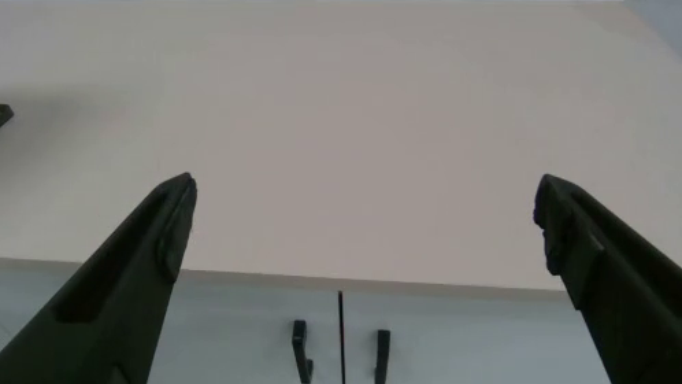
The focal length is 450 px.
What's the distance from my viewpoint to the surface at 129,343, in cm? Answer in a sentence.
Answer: The range from the camera to the surface at 129,343 is 8.2 centimeters.
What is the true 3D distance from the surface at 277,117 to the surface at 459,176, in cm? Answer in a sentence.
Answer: The distance of the surface at 277,117 from the surface at 459,176 is about 20.8 centimeters.
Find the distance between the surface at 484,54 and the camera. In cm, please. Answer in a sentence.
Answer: Seen from the camera, the surface at 484,54 lies at a depth of 59.0 centimeters.
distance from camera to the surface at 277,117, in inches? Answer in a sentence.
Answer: From where the picture was taken, the surface at 277,117 is about 19.8 inches away.
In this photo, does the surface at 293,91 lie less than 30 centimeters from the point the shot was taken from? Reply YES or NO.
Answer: NO
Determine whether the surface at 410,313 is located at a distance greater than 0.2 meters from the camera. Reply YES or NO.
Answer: YES
